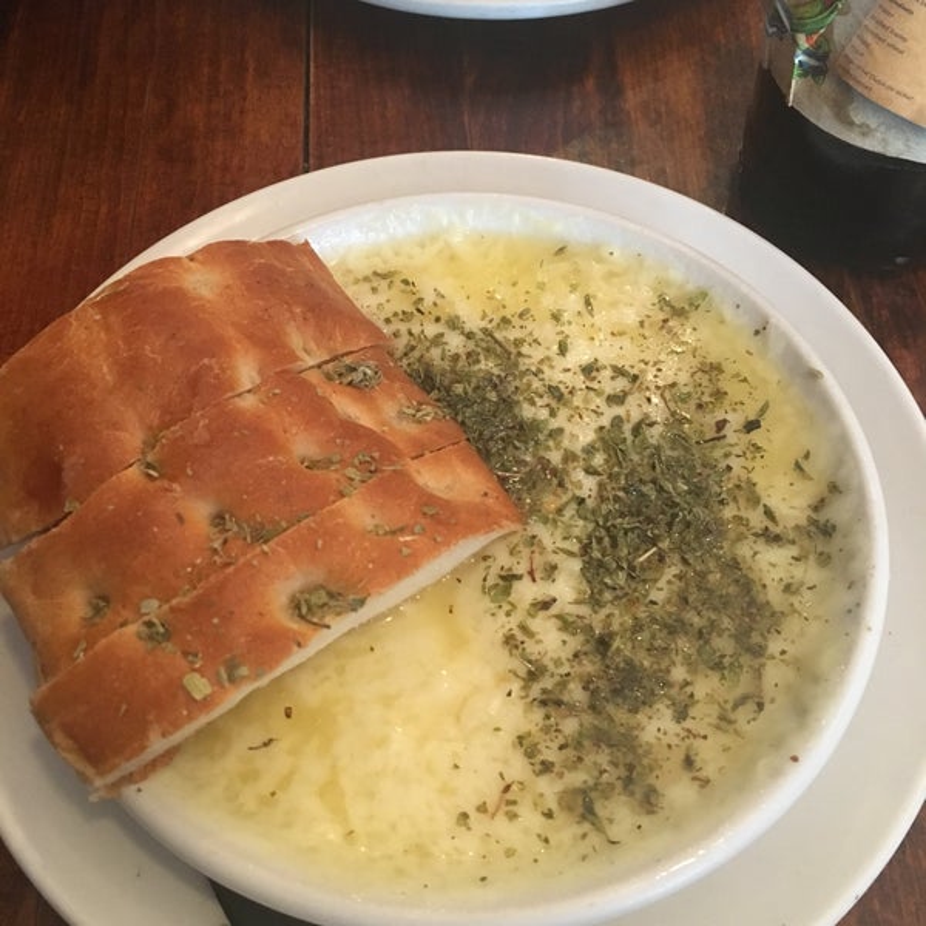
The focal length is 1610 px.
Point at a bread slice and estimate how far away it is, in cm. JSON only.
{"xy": [269, 615], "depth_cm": 34.3}
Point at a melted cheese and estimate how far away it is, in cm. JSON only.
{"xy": [445, 659], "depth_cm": 37.2}
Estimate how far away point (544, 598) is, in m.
0.383
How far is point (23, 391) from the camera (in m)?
0.372
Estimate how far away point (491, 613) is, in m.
0.380
